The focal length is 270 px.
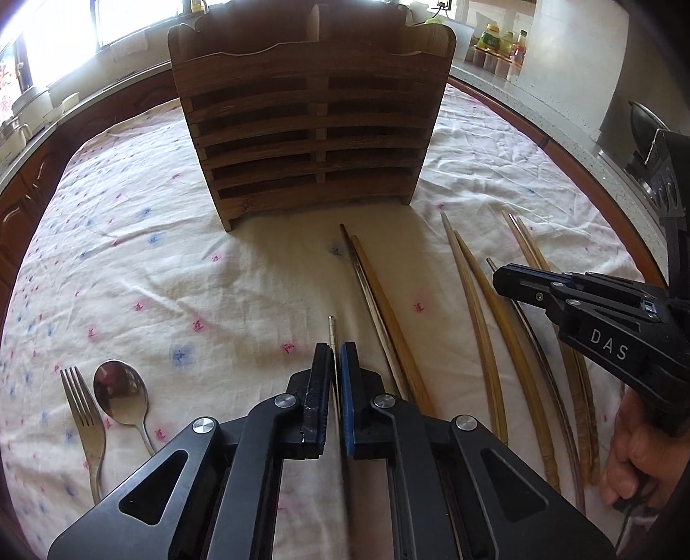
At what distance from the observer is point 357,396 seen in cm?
8.2

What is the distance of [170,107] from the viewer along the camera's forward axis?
299 mm

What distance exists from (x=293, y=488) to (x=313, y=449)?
50 mm

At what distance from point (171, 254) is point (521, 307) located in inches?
9.41

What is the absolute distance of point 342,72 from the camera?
0.101 meters

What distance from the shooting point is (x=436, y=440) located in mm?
64

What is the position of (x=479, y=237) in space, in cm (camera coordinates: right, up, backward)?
(11.2, 3.5, -17.8)

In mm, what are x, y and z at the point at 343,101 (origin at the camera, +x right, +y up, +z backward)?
(6, 95, -117)

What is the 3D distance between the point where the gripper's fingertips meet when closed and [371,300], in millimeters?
36

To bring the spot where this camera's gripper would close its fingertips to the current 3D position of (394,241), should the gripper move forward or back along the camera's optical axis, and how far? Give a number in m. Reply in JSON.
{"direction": "forward", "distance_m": 0.039}

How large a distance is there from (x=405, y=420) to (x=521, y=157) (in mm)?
385

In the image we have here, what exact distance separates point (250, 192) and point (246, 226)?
2.6 cm

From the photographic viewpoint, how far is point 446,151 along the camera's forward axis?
248 millimetres

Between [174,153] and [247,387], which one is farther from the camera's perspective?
[174,153]

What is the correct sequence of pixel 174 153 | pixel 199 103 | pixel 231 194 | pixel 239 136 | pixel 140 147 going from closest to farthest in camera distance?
pixel 199 103 → pixel 239 136 → pixel 231 194 → pixel 174 153 → pixel 140 147

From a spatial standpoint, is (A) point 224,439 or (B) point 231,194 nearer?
(A) point 224,439

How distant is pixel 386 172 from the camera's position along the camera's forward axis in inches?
6.53

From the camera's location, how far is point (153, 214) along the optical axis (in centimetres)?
17.8

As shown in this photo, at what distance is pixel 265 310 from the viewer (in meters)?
0.138

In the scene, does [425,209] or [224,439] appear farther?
[425,209]

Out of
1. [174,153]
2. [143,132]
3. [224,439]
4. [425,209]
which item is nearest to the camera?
[224,439]

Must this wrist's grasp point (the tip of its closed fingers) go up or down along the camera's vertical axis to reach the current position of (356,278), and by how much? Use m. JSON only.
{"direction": "up", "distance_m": 0.037}

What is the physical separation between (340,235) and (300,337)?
0.072 metres

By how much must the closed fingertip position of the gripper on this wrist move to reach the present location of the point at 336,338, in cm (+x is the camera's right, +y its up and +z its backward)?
(0.3, 0.7, -0.1)

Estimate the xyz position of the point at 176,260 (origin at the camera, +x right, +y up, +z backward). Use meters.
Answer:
(-0.102, 0.015, -0.153)

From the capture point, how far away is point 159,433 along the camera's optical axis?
0.316 feet

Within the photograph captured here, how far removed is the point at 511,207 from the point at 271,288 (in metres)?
0.225
